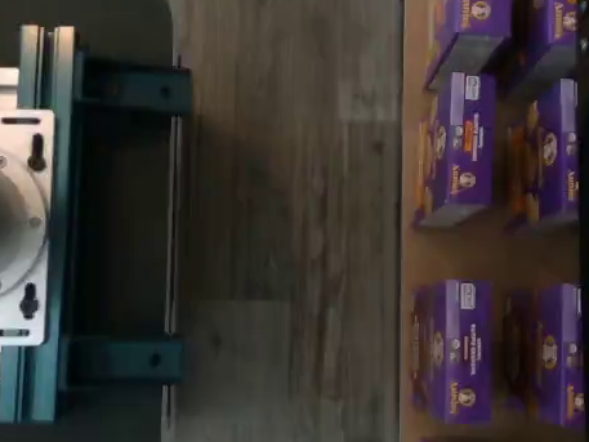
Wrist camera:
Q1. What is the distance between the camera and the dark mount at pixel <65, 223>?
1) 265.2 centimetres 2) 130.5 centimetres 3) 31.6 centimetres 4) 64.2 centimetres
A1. 4

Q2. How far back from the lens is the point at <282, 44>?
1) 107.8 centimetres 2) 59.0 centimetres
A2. 1

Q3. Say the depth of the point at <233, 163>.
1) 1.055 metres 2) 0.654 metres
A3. 1

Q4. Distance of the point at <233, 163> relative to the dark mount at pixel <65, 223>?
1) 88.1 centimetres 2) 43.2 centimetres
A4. 2

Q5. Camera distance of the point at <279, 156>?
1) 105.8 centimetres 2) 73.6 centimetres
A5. 1

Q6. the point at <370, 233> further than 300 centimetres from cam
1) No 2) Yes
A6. 1

